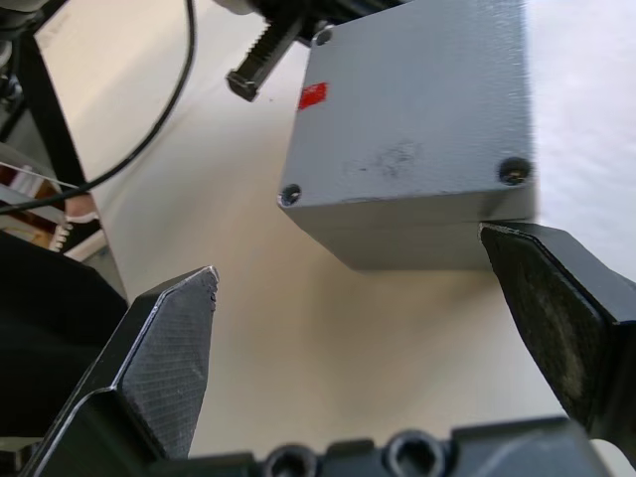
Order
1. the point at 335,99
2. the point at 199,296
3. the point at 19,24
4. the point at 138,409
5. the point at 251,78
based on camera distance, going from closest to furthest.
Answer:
the point at 138,409 → the point at 199,296 → the point at 335,99 → the point at 251,78 → the point at 19,24

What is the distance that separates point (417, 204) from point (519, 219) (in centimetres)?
2.4

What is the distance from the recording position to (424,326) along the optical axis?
0.416 feet

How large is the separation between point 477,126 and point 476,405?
0.077 metres

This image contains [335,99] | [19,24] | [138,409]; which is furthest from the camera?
[19,24]

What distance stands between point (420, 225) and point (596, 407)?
54 millimetres

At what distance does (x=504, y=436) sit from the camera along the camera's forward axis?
0.151 feet

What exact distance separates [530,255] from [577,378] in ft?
0.081

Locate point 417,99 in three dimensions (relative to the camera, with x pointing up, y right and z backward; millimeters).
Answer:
(37, 27, -104)

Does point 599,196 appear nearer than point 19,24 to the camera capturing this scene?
Yes

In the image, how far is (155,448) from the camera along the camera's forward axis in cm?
6.6

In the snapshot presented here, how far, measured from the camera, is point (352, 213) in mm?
105

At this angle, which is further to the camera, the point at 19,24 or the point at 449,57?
the point at 19,24

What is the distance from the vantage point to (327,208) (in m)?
0.106

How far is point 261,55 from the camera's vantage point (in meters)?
0.155

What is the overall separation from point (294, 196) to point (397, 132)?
3.4cm

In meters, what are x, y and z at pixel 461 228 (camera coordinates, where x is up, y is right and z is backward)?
(0.002, 0.037, -0.102)

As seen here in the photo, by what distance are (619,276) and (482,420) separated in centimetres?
6.4

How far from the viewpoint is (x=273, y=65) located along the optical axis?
0.157 m

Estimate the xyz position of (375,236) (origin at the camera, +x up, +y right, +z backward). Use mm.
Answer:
(0, 17, -115)

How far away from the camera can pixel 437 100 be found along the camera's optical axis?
0.330ft

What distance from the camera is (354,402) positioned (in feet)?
0.416

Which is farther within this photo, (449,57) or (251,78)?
(251,78)
